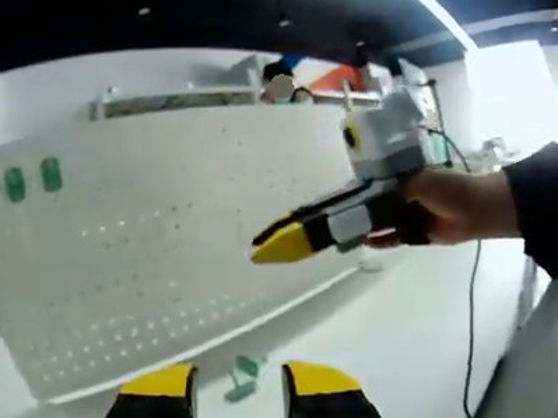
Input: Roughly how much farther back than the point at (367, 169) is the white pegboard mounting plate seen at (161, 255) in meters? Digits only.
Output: 0.123
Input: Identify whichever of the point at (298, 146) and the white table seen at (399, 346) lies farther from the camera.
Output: point at (298, 146)
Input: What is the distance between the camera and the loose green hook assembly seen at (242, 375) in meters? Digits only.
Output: 0.356
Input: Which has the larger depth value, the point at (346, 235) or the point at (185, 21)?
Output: point at (185, 21)
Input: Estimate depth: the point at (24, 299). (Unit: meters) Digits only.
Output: 0.260
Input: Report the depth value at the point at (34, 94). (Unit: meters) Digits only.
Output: 1.873
